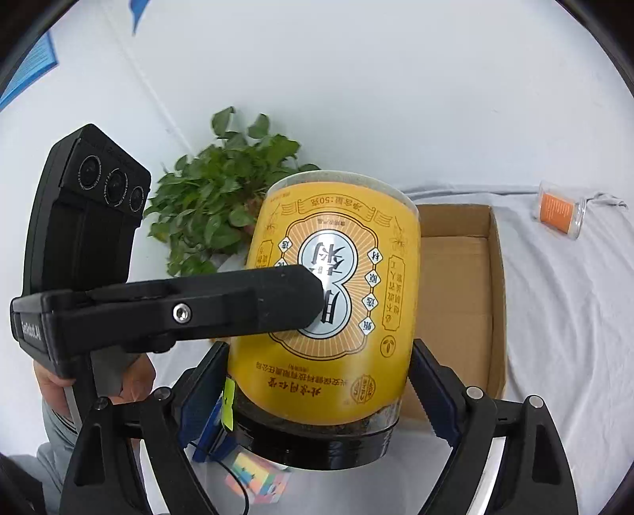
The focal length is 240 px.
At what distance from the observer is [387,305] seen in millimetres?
86

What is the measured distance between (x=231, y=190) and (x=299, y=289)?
1.794 ft

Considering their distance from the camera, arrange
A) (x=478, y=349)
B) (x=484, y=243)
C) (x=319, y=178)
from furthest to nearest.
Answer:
(x=484, y=243) → (x=478, y=349) → (x=319, y=178)

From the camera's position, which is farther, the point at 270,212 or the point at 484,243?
the point at 484,243

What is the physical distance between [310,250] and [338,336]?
32mm

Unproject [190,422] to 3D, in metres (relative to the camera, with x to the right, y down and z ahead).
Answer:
(-0.043, 0.052, 0.062)

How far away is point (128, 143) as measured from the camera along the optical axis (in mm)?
585

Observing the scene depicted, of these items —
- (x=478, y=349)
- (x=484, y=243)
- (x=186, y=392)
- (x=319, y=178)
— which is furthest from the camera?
(x=484, y=243)

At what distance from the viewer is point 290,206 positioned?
9.4 centimetres

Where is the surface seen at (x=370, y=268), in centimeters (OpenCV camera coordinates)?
(1.9, 0.0, 8.6)

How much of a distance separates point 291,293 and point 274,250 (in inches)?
0.97

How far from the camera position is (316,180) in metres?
0.094

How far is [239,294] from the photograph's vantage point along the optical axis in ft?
0.222

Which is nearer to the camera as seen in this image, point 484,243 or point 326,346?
point 326,346

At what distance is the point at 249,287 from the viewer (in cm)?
6.9

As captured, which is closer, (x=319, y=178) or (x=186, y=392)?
(x=186, y=392)

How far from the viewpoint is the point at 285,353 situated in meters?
0.078

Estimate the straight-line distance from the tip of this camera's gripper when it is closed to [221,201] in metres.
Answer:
0.528

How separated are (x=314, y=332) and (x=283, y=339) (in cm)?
1.1

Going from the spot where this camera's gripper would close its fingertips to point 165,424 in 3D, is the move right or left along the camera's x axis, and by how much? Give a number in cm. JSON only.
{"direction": "left", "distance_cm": 4.6}

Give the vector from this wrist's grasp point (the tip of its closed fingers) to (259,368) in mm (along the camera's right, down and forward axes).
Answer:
(-22, -1, -49)

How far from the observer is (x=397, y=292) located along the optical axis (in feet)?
0.292

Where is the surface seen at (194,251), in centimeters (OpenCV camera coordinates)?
(-36.8, -5.2, 66.2)

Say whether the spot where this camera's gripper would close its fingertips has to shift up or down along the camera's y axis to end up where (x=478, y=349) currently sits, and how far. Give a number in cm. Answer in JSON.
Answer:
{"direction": "down", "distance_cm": 6.8}

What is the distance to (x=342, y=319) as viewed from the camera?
0.080 m

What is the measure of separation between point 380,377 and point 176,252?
0.786 metres
